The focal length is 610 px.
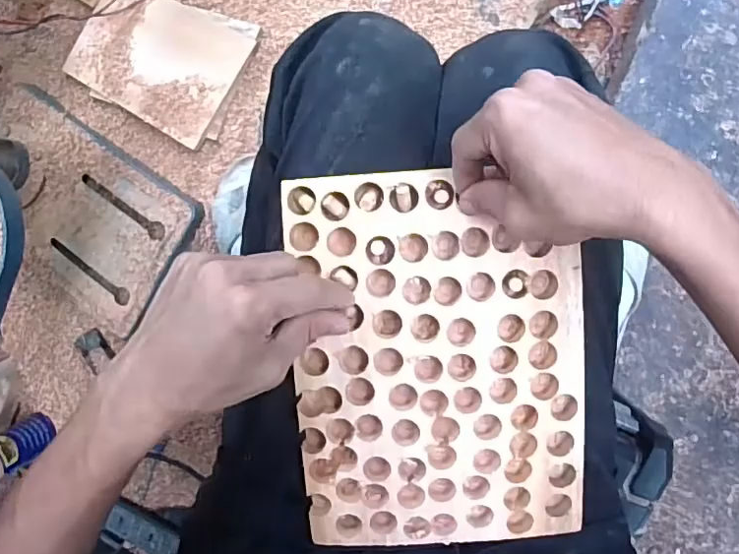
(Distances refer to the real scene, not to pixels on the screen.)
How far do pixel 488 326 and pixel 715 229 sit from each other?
151 mm

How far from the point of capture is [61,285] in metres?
0.837

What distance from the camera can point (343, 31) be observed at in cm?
37.5

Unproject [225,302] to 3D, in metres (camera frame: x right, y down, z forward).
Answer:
(-0.067, 0.013, 0.278)

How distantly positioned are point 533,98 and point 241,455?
11.68 inches

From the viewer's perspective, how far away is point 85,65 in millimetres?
809

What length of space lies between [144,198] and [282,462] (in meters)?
0.563

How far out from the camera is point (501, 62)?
36.4 cm

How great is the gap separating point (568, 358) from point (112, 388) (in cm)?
25.7

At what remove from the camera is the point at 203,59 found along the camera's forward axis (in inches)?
31.26

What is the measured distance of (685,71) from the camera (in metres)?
0.761

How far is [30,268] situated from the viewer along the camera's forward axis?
33.44 inches

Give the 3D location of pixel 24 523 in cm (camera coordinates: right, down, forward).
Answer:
(-20.2, 14.8, 29.3)

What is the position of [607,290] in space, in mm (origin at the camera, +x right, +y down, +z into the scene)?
(156, 10, 378)

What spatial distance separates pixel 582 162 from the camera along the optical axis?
0.247 metres

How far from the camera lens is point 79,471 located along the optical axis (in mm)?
294

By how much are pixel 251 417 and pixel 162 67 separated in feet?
1.970
